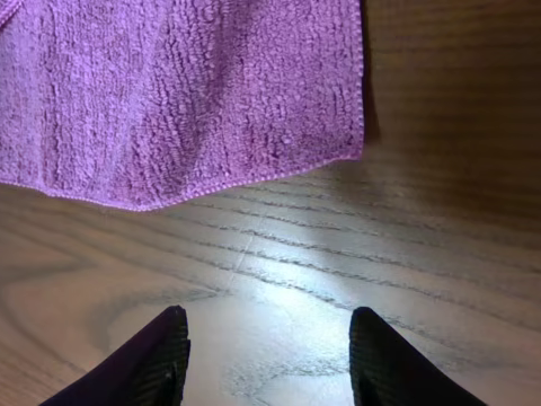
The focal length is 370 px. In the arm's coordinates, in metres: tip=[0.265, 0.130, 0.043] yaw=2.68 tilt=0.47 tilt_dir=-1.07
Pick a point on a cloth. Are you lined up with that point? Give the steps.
Cloth: at (132, 105)
Going straight down, the gripper lands at: (319, 269)
Gap right in the picture ≈ -0.084 m
Gap up in the picture ≈ 0.065 m
Picture right, in the arm's axes = (cos(yaw), sin(yaw)) = (cos(2.68), sin(2.68)) = (-0.895, 0.445)
Picture up, in the arm's axes = (-sin(yaw), cos(yaw)) = (-0.445, -0.895)
Move = gap right * picture right + gap up * picture up = -0.084 * (-0.895, 0.445) + 0.065 * (-0.445, -0.895) = (0.046, -0.096) m
Target = tip + move = (0.265, 0.130) + (0.046, -0.096) = (0.311, 0.034) m
Length of the move = sqrt(0.046^2 + (-0.096)^2) = 0.106 m
Lined up (within 0.02 m)? 0.106 >= 0.02, so no
